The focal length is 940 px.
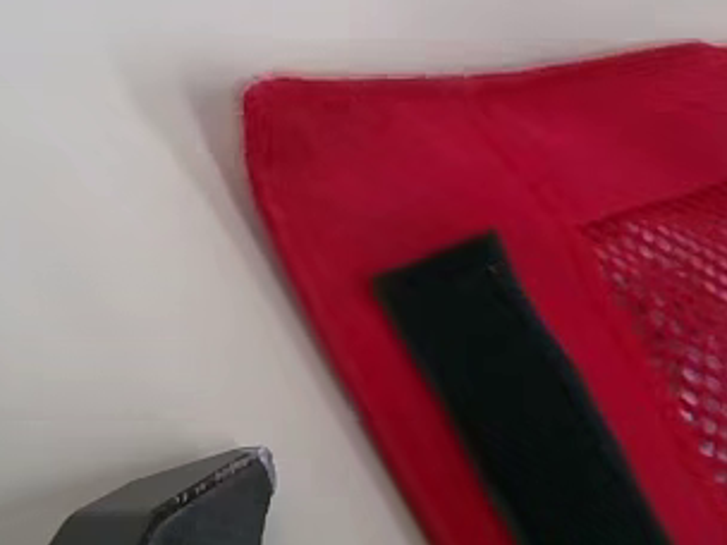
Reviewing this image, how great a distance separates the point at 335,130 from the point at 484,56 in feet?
0.166

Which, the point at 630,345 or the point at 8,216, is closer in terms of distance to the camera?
the point at 8,216

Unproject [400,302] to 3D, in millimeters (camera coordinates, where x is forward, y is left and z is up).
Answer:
(117, -5, -4)

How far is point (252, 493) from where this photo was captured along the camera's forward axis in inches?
3.71

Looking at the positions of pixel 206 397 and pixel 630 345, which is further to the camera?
pixel 630 345

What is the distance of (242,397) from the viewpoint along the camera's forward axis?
0.104m

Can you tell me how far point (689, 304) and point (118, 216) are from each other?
9.2 centimetres

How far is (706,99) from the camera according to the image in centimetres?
19.3

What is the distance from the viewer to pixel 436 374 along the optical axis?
115 mm

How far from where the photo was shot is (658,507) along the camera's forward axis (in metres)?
0.118

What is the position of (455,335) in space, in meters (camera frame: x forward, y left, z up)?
(0.117, -0.012, -0.008)

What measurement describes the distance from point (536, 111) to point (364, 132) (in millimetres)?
39

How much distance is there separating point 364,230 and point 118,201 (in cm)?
3.0

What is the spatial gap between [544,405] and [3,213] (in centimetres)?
6.5

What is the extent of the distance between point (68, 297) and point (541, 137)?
0.081 m

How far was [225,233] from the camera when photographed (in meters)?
0.113

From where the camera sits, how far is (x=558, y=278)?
131 mm

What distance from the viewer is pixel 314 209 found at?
12.0cm

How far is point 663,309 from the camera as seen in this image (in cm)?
14.6

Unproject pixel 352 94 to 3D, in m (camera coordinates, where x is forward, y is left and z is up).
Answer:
(0.131, 0.001, 0.024)
